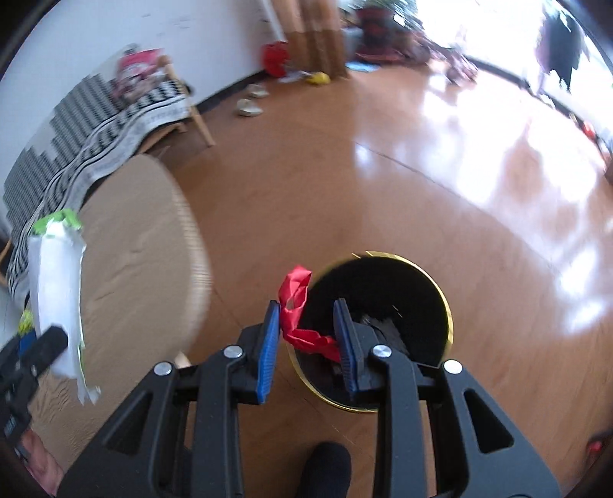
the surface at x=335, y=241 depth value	27.1 inches
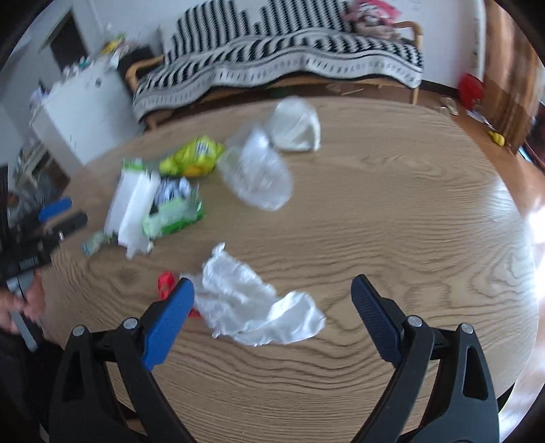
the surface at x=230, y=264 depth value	7.2 inches
